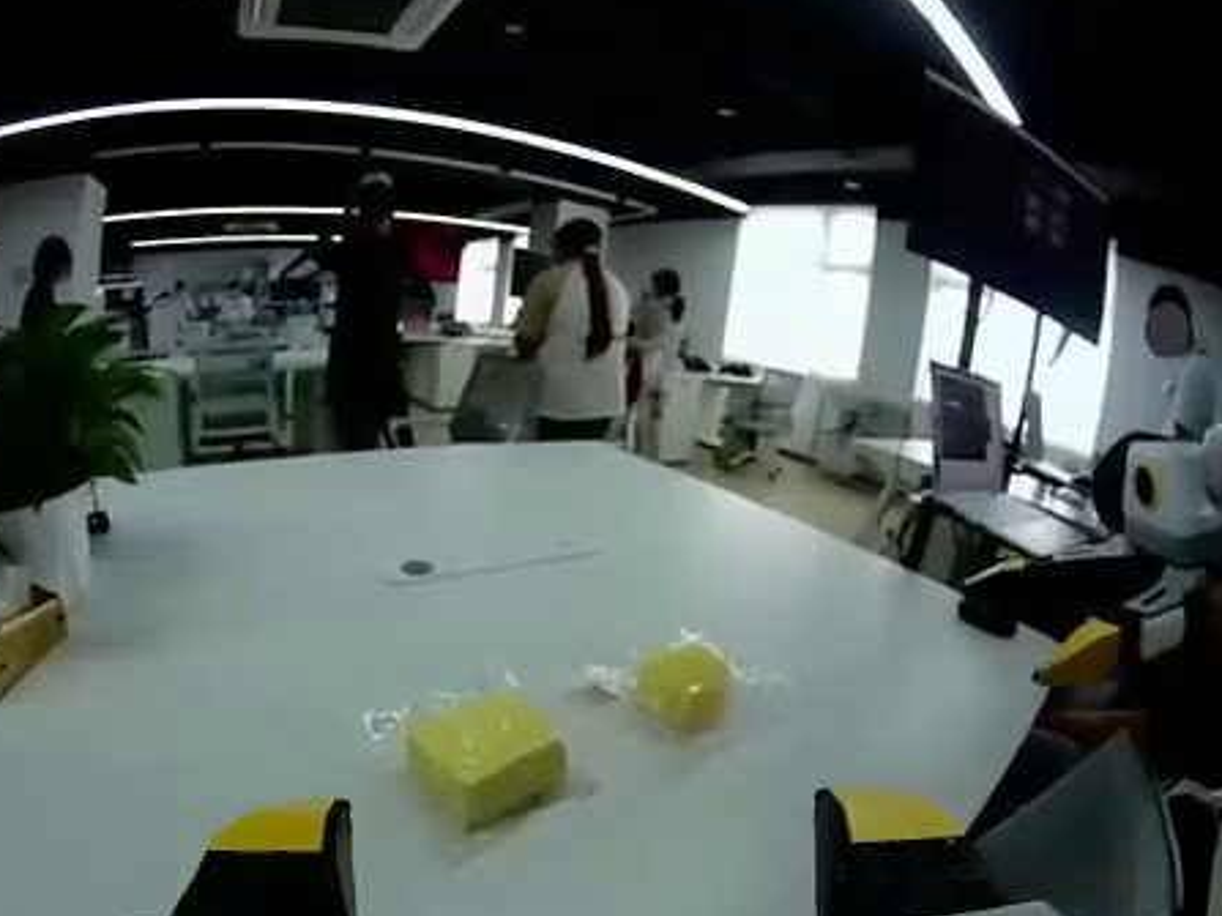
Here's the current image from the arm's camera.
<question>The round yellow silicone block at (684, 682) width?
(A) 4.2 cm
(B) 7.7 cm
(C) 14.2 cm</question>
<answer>B</answer>
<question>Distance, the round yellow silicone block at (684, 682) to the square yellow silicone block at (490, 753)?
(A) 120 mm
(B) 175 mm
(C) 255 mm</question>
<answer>B</answer>
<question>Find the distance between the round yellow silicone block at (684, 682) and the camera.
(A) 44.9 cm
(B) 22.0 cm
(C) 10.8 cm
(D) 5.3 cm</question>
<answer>A</answer>
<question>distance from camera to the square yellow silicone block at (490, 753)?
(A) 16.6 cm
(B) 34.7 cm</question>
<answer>B</answer>
